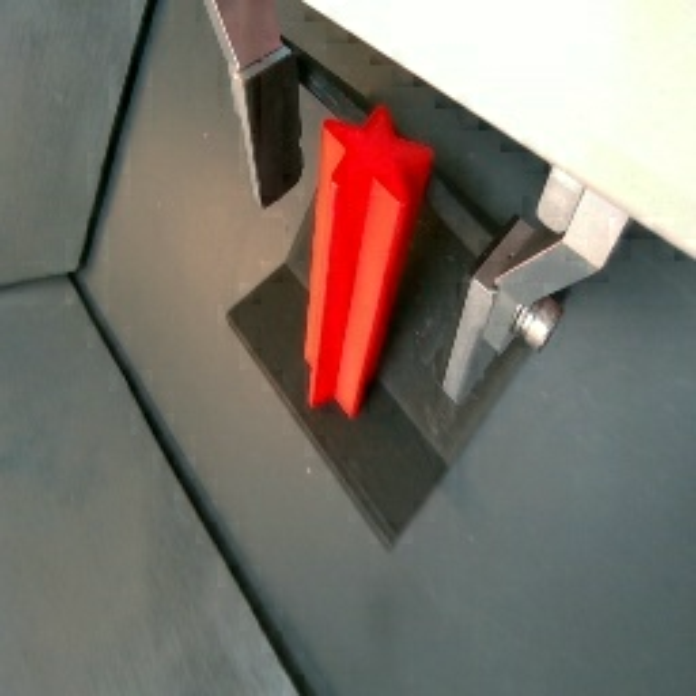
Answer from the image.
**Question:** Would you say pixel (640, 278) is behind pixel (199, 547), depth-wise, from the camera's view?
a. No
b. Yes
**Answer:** a

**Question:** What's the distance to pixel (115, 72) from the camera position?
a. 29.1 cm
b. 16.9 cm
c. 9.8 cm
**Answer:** a

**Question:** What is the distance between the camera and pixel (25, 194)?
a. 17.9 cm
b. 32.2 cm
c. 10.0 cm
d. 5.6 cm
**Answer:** b

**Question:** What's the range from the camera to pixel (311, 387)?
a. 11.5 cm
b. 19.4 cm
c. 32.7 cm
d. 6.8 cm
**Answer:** b

